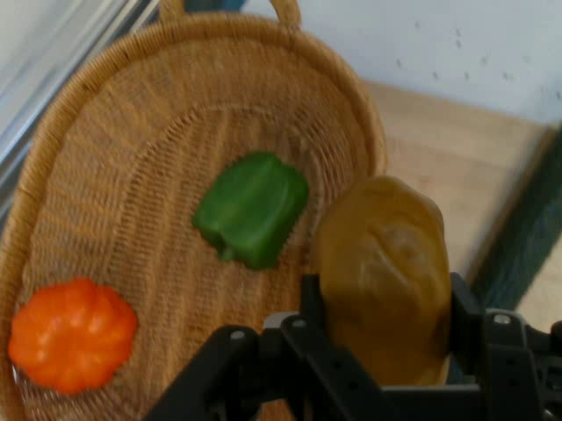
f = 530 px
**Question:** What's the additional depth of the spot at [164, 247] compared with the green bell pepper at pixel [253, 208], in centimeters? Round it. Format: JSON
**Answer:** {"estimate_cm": 7}

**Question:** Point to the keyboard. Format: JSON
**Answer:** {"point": null}

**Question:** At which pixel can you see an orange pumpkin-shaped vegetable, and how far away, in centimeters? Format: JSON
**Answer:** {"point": [70, 331], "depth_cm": 36}

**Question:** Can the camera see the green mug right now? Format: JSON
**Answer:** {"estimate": false}

